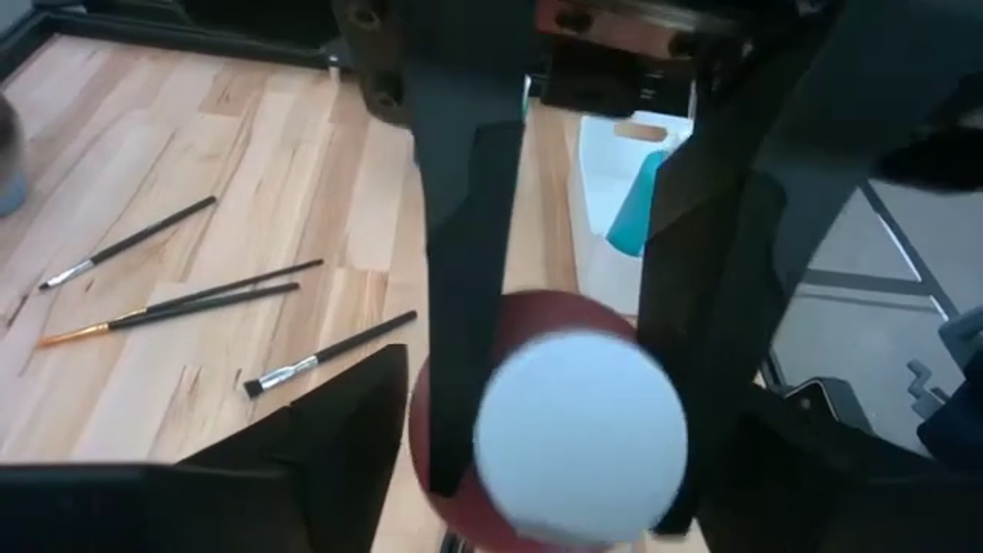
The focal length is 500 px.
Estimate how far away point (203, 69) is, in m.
0.553
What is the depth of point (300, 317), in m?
0.384
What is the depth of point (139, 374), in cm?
33.8
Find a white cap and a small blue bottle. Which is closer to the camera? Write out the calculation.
White cap: pixel (581, 420), depth ~ 6.3 cm
Small blue bottle: pixel (630, 229), depth ~ 36.0 cm
Comparison: 6.3 < 36.0
Closer to the camera: white cap
